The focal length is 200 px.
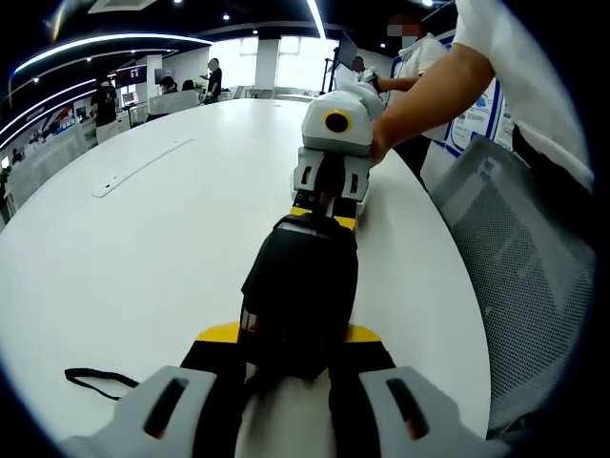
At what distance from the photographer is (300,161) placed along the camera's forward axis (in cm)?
21.4

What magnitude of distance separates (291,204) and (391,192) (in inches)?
7.54

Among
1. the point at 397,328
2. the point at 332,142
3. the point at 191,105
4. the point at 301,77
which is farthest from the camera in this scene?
the point at 301,77

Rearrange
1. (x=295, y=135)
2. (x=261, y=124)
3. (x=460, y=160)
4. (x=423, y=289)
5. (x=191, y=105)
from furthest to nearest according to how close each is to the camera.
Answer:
(x=191, y=105), (x=261, y=124), (x=295, y=135), (x=460, y=160), (x=423, y=289)

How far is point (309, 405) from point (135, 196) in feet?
1.094

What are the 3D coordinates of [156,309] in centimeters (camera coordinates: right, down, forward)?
(-11.2, 6.1, 12.3)

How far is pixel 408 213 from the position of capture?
276mm

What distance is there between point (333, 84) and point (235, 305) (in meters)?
2.372

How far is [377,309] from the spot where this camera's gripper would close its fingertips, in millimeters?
74

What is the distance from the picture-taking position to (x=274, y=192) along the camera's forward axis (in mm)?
268

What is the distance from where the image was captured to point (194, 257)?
169mm

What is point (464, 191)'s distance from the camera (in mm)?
273

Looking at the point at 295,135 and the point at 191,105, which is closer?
the point at 295,135

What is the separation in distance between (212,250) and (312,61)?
6021mm

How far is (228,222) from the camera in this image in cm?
21.0

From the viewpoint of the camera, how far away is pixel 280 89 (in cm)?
447.2

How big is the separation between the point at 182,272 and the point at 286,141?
40.9cm

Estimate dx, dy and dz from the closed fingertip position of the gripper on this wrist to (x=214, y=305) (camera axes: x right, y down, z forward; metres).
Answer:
(-0.066, -0.003, 0.022)

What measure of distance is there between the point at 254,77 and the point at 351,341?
6350mm

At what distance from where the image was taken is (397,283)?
0.567ft

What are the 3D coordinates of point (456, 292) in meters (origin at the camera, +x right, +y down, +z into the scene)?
(0.181, 0.068, 0.168)

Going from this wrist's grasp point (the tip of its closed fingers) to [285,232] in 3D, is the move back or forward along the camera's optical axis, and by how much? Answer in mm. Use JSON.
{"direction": "back", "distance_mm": 35}

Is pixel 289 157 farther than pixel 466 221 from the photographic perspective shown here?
Yes

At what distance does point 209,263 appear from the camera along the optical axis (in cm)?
16.6

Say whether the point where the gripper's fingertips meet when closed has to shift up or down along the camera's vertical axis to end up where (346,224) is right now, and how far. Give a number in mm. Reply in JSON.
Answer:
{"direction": "up", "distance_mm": 66}

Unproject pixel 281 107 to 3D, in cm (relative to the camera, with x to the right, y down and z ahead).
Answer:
(-9.4, -76.2, 104.9)
